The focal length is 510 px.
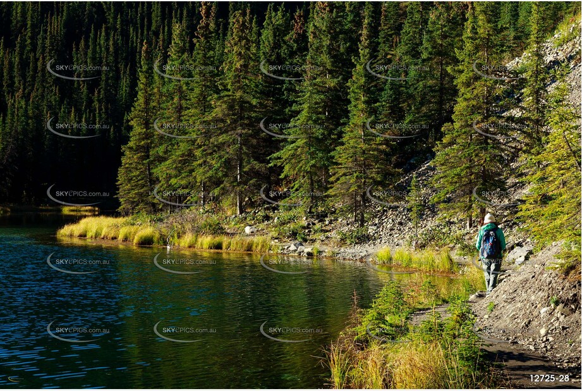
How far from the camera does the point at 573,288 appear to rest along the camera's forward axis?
12.1 m

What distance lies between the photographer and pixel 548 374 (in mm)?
9938

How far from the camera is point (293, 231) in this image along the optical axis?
39281 millimetres

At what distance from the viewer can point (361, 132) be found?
37469 millimetres

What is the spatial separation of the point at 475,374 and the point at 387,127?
35190 mm

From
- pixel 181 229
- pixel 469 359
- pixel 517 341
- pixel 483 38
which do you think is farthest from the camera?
pixel 181 229

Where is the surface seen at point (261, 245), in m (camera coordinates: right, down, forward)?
(-2.07, 3.53, 36.19)

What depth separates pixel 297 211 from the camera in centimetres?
4272

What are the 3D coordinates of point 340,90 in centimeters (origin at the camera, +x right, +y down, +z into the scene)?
(468, -987, 4762)

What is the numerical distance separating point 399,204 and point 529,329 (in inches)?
1073

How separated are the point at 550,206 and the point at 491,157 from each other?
18792mm

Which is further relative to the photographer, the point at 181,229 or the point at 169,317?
the point at 181,229

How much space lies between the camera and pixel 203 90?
170ft

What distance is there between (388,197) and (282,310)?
23.2 meters

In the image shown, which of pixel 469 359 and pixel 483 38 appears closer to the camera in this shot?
pixel 469 359

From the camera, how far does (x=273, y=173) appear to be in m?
51.2

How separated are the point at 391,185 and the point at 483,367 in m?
28.3

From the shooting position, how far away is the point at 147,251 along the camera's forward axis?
35.7m

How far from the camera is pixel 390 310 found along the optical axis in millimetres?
13891

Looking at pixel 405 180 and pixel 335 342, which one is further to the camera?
pixel 405 180

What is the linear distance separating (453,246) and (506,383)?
71.8ft

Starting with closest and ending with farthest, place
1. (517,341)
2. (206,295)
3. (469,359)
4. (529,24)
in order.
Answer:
1. (469,359)
2. (517,341)
3. (206,295)
4. (529,24)

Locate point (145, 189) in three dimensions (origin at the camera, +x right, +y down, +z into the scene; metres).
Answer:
(-15.53, -0.64, 54.28)
